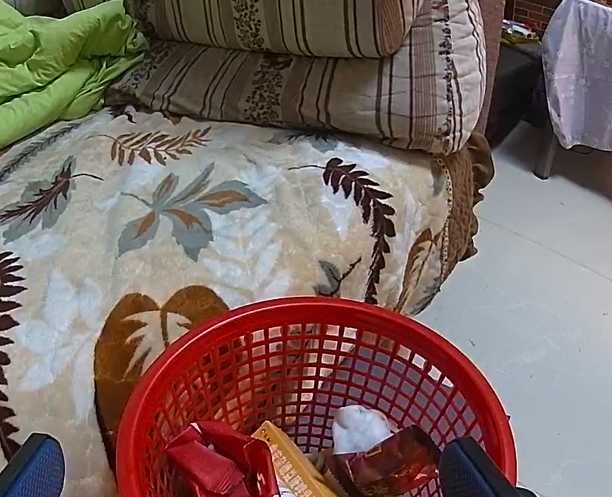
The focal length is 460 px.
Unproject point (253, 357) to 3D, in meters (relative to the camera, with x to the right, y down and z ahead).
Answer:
(-0.035, 0.074, 0.300)

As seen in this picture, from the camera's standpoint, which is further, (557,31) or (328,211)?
(557,31)

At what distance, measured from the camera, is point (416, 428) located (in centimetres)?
24.7

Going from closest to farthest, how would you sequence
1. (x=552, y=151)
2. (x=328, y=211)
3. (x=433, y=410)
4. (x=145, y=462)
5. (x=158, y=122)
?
(x=145, y=462) < (x=433, y=410) < (x=328, y=211) < (x=158, y=122) < (x=552, y=151)

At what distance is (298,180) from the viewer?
0.467 m

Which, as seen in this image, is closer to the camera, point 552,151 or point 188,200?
point 188,200

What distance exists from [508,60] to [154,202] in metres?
1.827

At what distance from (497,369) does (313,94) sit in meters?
0.631

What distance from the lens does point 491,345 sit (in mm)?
887

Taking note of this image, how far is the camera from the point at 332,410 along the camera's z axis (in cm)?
33.7

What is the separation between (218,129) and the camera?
24.45 inches

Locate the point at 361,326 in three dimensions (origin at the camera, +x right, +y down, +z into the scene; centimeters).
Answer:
(3.8, 5.1, 29.8)

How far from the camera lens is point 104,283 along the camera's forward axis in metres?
0.316

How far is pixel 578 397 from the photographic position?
0.783 metres

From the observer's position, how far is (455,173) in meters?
0.592

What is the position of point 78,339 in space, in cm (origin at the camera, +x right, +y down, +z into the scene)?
(-14.9, 5.8, 26.8)

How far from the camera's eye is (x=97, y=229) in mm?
379

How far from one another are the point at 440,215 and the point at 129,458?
0.481 meters

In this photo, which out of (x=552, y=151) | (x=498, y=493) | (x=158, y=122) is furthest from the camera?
(x=552, y=151)

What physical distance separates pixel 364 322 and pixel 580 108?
5.580 feet

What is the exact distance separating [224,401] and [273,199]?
206 millimetres

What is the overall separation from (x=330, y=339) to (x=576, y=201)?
5.304 ft

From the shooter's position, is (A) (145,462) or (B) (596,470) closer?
(A) (145,462)
